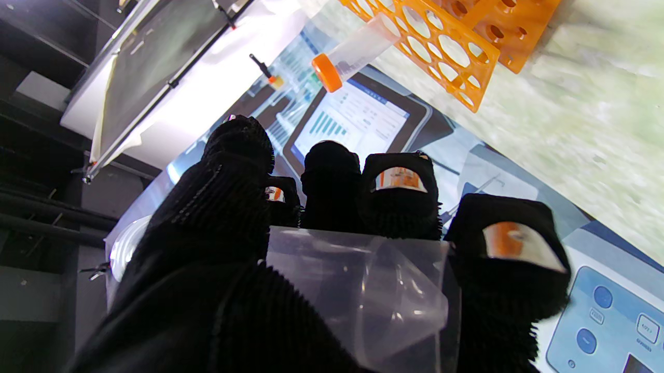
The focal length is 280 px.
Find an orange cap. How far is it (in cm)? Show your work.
Pixel: (326, 71)
Edges: (316, 56), (337, 89)
Apparent span = √((337 − 316)² + (89 − 56)²) = 39 px
True span ≈ 3.3 cm
Depth = focal length × true span / apparent span = 280 × 3.3 / 39 = 23.7 cm
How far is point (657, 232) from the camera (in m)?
0.264
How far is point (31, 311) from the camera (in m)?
2.092
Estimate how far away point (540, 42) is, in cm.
20.2
